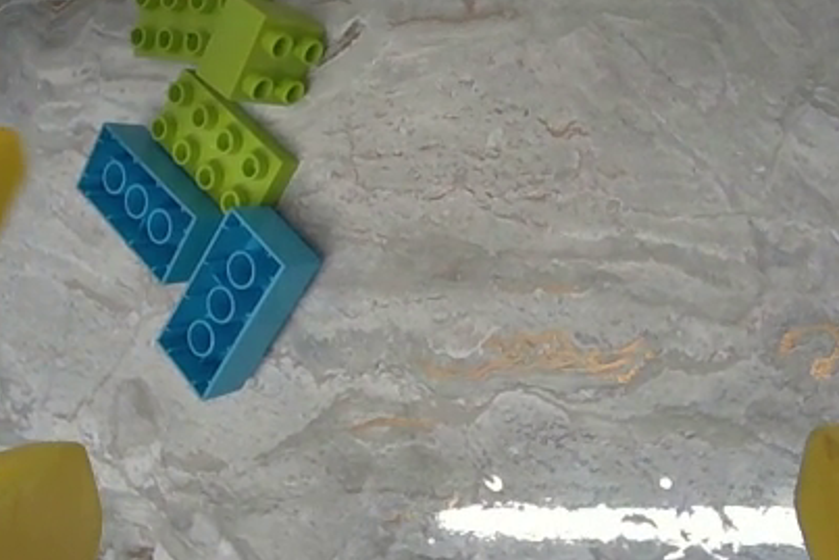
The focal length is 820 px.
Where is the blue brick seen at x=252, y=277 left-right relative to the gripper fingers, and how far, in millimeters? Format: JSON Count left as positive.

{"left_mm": 63}

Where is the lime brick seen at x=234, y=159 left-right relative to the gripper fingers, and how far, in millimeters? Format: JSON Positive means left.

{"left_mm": 75}

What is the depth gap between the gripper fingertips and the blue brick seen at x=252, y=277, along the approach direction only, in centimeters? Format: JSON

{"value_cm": 16.4}

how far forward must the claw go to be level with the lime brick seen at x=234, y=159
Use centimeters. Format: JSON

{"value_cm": 20.1}

